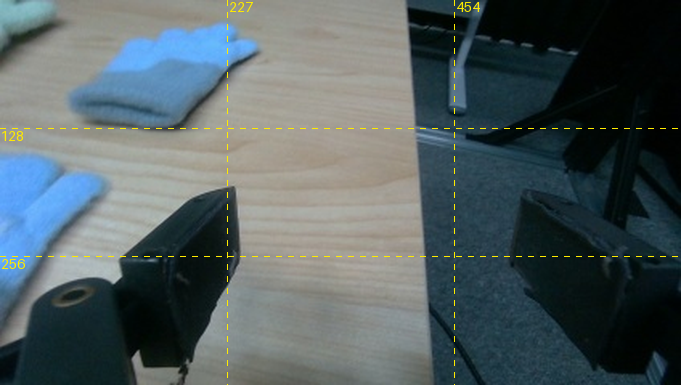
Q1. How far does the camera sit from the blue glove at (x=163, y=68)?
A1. The depth is 0.210 meters.

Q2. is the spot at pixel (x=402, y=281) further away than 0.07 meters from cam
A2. yes

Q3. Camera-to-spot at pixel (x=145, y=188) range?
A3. 0.159 meters, roughly.

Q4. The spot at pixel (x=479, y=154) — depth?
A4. The camera is 1.140 meters from the spot at pixel (x=479, y=154).

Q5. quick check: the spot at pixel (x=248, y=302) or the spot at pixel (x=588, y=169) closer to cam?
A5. That's the spot at pixel (x=248, y=302).

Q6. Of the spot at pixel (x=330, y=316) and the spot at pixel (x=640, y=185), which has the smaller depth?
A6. The spot at pixel (x=330, y=316) is nearer.

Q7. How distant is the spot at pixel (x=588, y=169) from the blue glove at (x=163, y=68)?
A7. Best guess: 1.222 meters.

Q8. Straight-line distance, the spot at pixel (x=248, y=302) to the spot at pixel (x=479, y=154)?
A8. 1.138 meters or so.

